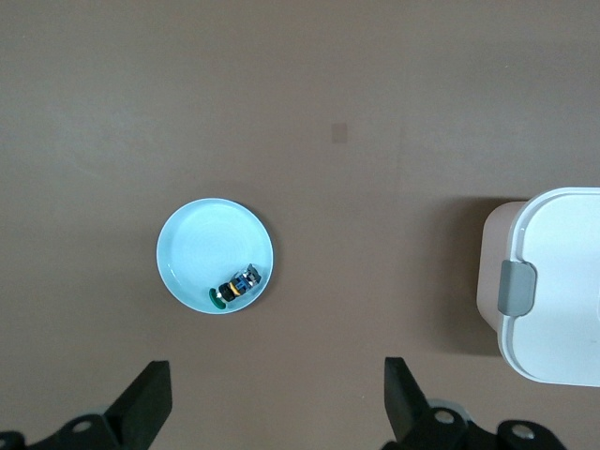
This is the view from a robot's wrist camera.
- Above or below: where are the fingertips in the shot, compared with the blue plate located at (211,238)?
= Below.
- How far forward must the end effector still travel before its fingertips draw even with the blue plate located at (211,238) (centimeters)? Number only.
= 41.9
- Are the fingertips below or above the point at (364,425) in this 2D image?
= Above.
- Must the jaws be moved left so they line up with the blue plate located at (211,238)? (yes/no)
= Yes.
